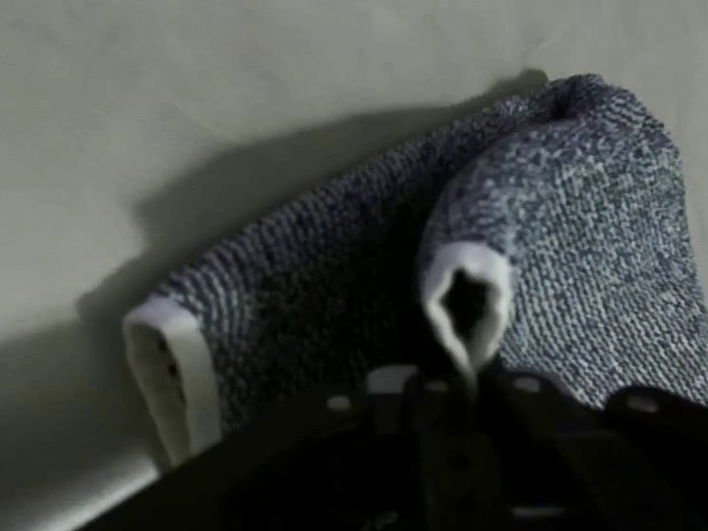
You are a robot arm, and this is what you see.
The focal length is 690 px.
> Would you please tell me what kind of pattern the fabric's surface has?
Speckled, mottled knit-like texture
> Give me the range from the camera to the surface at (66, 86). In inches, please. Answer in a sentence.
The surface at (66, 86) appears at a camera distance of 6 in.
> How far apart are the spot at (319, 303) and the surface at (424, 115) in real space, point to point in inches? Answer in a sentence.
A string stretched from the spot at (319, 303) to the surface at (424, 115) would measure 4 in.
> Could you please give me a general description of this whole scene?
A piece of speckled blue-grey and white fabric with pale edging lies folded on a plain, light grey surface. Dark, blurry gripper parts reach in along the bottom of the view, and the fabric casts a shadow to its left.
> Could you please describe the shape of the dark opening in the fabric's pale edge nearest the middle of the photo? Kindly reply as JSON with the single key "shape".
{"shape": "irregular oval"}
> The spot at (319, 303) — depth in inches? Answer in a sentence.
The spot at (319, 303) has a depth from the camera of 7 in.
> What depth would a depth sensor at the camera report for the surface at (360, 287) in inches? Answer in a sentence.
The camera sees the surface at (360, 287) at a depth of 7 in.
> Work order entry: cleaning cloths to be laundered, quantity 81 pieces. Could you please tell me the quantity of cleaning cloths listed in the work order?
The work order lists 81 pieces.
